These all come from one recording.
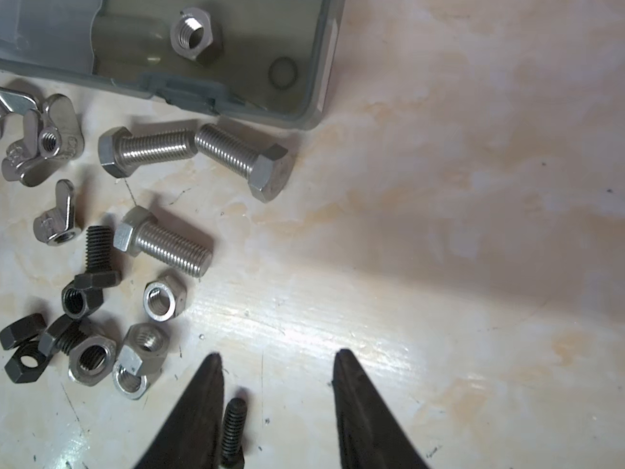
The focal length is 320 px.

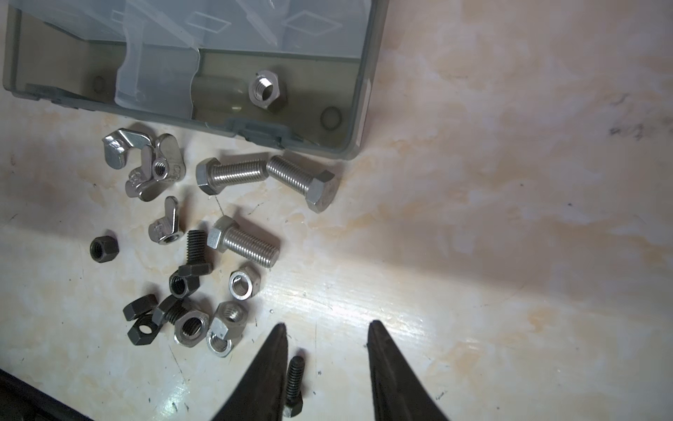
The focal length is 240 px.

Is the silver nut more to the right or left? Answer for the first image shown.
left
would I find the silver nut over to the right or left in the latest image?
left
